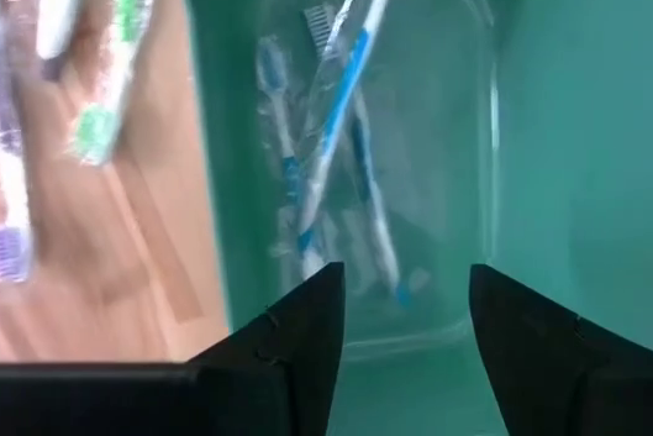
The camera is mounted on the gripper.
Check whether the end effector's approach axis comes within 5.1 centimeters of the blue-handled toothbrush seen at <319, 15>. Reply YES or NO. NO
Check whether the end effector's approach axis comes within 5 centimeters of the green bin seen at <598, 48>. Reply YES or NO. NO
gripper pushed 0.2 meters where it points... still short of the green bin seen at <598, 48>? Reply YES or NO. NO
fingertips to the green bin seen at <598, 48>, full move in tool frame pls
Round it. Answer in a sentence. In the gripper frame, the offset from the fingertips to the green bin seen at <598, 48> is 10 centimeters to the right, 7 centimeters up and 11 centimeters forward.
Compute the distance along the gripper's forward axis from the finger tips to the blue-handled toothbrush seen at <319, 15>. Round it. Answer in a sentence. The blue-handled toothbrush seen at <319, 15> lies ahead of the gripper tips, along the gripper axis, by 16 centimeters.
